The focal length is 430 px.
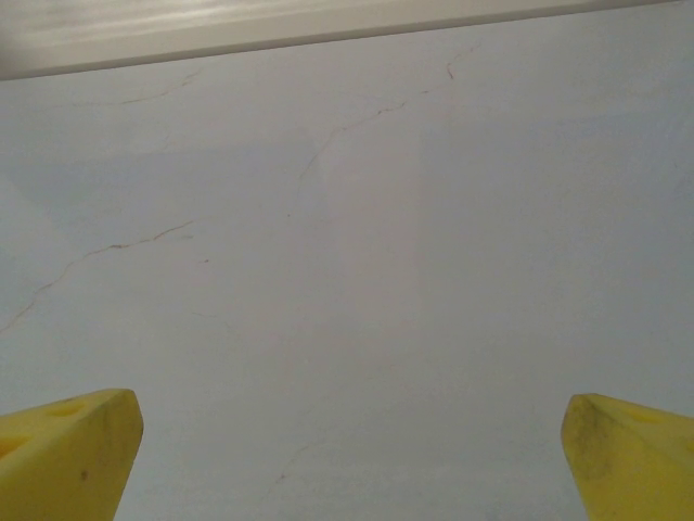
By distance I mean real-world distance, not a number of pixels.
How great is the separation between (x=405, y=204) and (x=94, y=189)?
0.678ft

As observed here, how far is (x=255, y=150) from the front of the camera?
0.942 ft

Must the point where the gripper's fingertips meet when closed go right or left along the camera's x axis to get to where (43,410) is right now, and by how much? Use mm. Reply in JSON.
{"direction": "left", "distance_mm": 58}

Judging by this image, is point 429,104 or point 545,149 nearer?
point 545,149

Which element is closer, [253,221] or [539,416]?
[539,416]

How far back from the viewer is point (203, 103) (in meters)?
0.339

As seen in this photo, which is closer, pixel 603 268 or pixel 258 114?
pixel 603 268

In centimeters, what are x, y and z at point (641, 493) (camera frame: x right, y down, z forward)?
(5.0, 3.9, 7.1)

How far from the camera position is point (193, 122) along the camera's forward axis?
322mm

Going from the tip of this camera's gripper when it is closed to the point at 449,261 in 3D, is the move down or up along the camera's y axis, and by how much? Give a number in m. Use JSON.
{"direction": "up", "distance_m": 0.033}

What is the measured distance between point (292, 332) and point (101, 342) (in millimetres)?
94

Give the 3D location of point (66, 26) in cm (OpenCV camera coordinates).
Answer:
(-27.2, -22.8, 41.3)

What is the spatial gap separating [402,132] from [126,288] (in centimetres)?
18.9

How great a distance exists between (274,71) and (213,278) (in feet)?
0.720

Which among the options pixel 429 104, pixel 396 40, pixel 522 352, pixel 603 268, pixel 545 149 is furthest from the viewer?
pixel 396 40

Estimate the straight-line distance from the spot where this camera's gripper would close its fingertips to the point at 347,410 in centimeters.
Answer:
7.7

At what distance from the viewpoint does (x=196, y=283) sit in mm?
218

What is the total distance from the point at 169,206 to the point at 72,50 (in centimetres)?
30.1

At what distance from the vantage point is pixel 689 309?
0.573ft

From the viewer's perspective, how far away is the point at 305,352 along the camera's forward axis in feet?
0.608

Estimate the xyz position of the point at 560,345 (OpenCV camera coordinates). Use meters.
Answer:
(0.087, 0.035, 0.172)

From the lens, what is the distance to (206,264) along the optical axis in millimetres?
226

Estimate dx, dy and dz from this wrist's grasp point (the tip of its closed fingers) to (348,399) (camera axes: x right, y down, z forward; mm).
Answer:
(0, 22, 75)

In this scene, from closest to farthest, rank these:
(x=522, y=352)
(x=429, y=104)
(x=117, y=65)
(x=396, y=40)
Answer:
1. (x=522, y=352)
2. (x=429, y=104)
3. (x=396, y=40)
4. (x=117, y=65)

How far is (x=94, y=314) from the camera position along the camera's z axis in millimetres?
214

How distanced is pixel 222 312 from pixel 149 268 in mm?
57

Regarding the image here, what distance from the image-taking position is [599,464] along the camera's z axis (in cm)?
8.2
